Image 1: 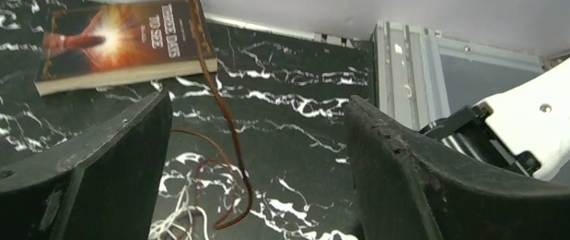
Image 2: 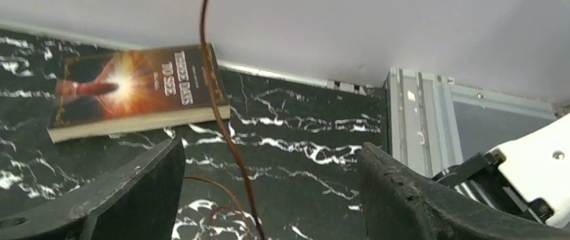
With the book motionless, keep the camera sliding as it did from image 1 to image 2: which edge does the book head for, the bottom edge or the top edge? The bottom edge.
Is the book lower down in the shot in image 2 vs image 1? Yes.
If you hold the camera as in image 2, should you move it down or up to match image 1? Down.
